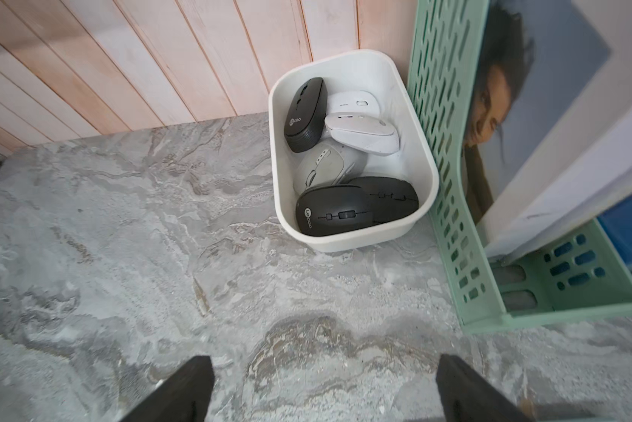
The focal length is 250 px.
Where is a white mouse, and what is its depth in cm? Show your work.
Location: (360, 131)
Opposite edges: (325, 118), (398, 144)
Apparent span = √((398 - 325)² + (144 - 118)²) = 77 px
Physical span ≈ 9.6 cm
Distance = focal length · physical span / apparent span = 250 · 9.6 / 77 = 31.2 cm
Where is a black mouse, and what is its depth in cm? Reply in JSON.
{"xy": [393, 196], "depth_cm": 29.0}
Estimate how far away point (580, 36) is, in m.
0.10
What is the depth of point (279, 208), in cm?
26.2
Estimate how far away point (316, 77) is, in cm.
34.5
